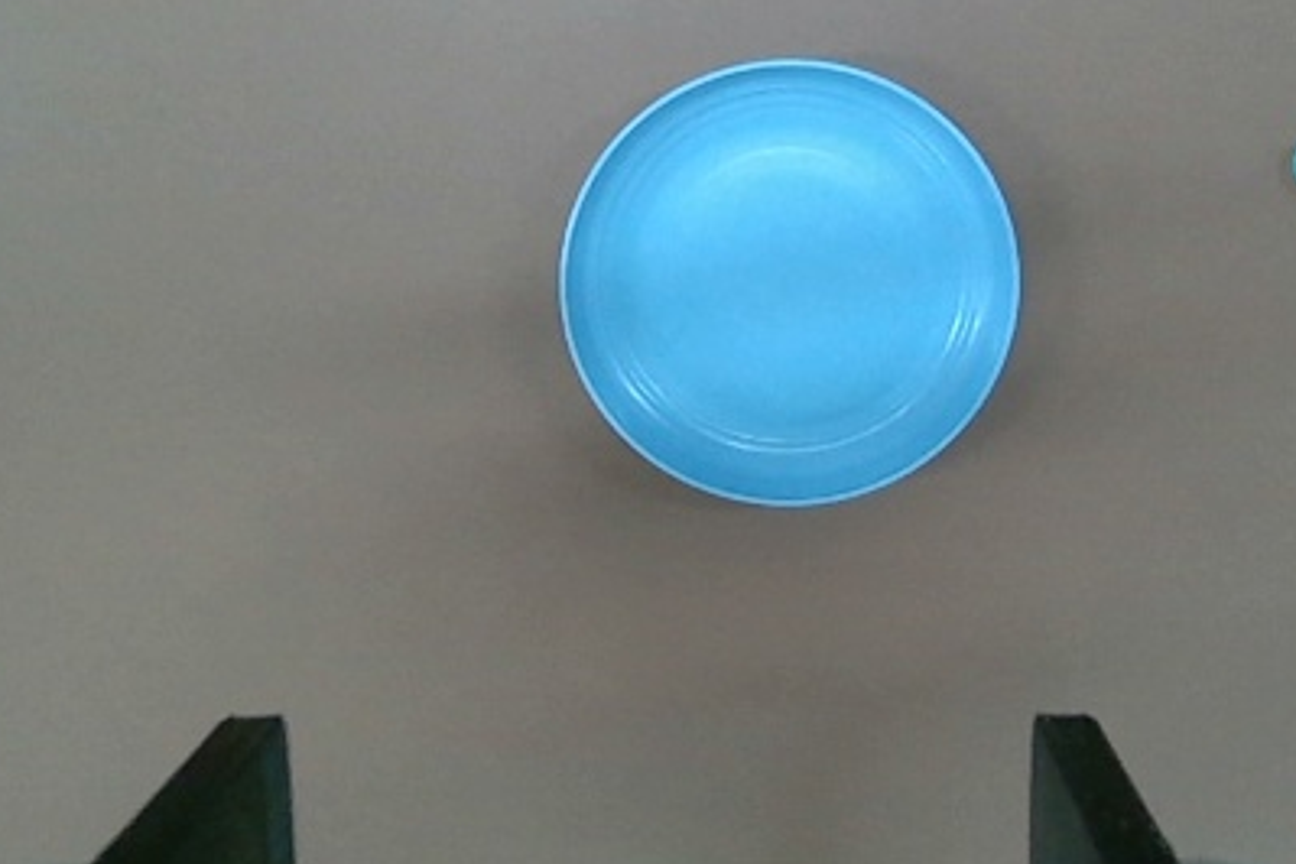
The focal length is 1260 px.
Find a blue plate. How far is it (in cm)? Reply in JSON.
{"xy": [787, 254], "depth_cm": 55.5}
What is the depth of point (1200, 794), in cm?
61.6
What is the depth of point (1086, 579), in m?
0.59
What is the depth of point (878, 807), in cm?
61.9
